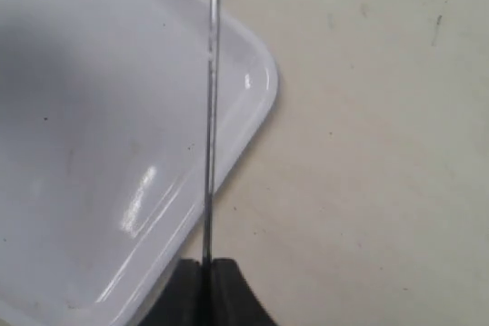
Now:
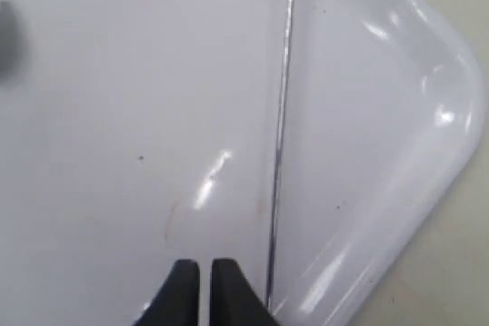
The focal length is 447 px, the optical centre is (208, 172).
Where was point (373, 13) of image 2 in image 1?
[196, 19]
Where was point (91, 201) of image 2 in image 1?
[12, 147]
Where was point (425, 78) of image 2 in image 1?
[237, 59]
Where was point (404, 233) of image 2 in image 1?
[231, 158]
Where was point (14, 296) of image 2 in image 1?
out of view
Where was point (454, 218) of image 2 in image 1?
[271, 151]
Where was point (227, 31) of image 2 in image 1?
[99, 34]
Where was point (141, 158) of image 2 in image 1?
[45, 119]
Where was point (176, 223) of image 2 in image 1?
[74, 160]
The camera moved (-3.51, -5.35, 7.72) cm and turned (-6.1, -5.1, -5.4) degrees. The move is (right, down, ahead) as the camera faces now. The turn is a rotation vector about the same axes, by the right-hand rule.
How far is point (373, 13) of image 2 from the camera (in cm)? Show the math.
Match in image 1: (196, 19)
Lens distortion: small
Corrected for the turn = (196, 19) rotated by (6.1, 5.1, 5.4) degrees = (254, -35)
Parallax in x = 254 - 373 = -119 px
Pixels from centre = 254 - 208 = 46 px
Depth = (focal length × move right - pixels from centre × move ahead) / parallax = (447 × (-3.51) - 46 × 7.72) / (-119) = (-1568.97 - 355.12) / (-119) = -1924.09 / (-119) = 16.2 cm
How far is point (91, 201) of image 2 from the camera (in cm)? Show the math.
Match in image 1: (12, 147)
Lens distortion: small
Corrected for the turn = (12, 147) rotated by (6.1, 5.1, 5.4) degrees = (61, 84)
Parallax in y = 84 - 201 = -117 px
Pixels from centre = 84 - 172 = -88 px
Depth = (focal length × move down - pixels from centre × move ahead) / parallax = (447 × (-5.35) - (-88) × 7.72) / (-117) = (-2391.45 - (-679.36)) / (-117) = -1712.09 / (-117) = 14.6 cm
